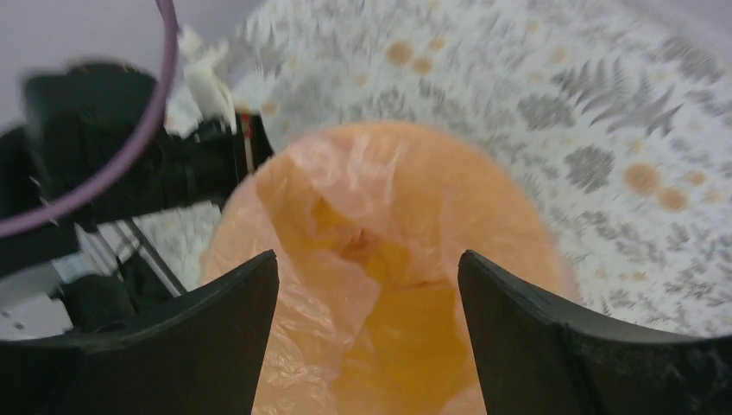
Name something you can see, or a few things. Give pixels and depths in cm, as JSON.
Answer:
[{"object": "bag", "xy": [302, 294], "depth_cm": 26.2}]

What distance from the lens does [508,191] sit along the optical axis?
0.803ft

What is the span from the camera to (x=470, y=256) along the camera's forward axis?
13.4 centimetres

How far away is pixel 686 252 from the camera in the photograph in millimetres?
426

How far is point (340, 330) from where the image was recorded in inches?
10.39

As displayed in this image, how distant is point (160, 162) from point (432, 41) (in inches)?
16.60

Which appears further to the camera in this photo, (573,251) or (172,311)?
(573,251)

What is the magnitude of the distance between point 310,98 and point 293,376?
415 millimetres

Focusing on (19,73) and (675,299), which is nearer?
(675,299)

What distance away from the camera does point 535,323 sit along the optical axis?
79 mm

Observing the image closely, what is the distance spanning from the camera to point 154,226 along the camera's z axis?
0.558m

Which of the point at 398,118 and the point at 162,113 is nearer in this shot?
the point at 162,113

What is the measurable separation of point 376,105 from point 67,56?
16.58 inches

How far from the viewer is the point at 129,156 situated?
22.4 centimetres

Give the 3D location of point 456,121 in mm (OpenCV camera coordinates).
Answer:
(118, -122, 506)

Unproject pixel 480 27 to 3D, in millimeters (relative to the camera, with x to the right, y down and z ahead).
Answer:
(158, -262, 528)

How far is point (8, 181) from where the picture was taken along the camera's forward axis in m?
0.225

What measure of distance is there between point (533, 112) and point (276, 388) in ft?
1.462
